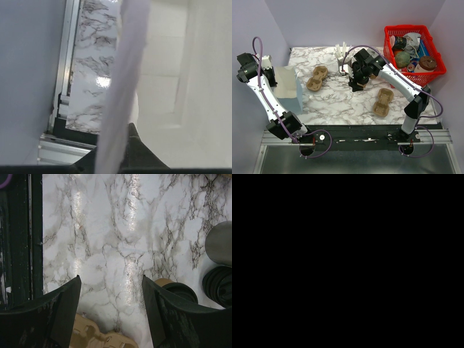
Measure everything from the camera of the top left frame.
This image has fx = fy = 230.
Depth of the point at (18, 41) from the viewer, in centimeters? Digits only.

27.5

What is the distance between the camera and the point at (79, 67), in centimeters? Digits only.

40.5

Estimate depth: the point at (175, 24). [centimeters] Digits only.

38.1

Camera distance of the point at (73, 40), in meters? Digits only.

0.404

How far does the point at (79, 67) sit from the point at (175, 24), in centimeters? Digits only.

18.3

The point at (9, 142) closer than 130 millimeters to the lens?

No.

